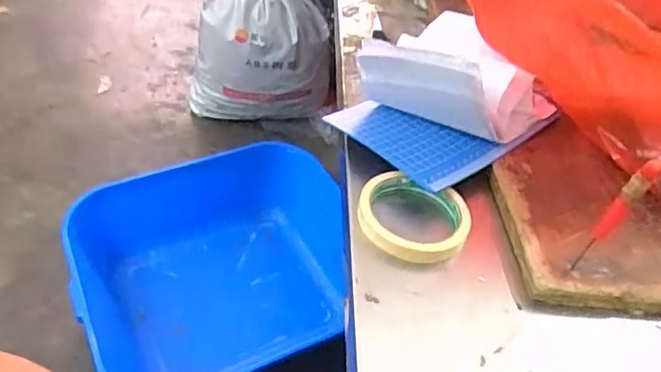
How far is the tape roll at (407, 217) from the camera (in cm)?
49.1
